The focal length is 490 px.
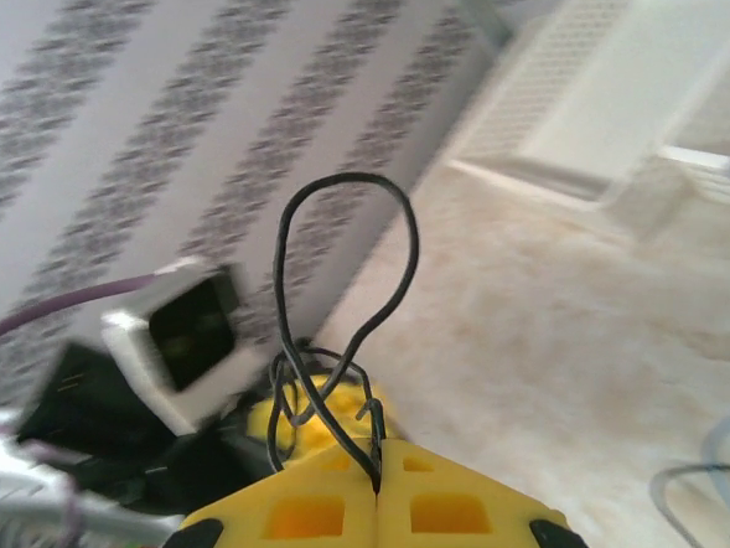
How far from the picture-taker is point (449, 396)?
0.520 meters

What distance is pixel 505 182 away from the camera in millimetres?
506

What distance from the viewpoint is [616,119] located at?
54.3cm

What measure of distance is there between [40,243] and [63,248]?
1.05 inches

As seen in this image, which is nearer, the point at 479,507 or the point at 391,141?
the point at 479,507

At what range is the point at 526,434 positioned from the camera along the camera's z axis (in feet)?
1.413

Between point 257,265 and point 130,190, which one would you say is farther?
point 257,265

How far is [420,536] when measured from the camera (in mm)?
62

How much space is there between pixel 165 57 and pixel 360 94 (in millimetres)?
289

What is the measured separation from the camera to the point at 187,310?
20.7cm

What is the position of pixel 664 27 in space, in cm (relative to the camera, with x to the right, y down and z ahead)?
(34.9, -28.6, 55.7)

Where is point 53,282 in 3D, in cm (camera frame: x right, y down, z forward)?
(-41.6, 1.1, 65.5)

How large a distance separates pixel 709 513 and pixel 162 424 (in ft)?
1.131

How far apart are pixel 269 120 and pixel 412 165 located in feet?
0.855

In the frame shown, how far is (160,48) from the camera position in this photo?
0.646 m

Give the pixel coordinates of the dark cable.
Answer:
[352, 264]

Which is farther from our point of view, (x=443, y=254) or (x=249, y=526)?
(x=443, y=254)

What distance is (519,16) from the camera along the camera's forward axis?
2.649 ft
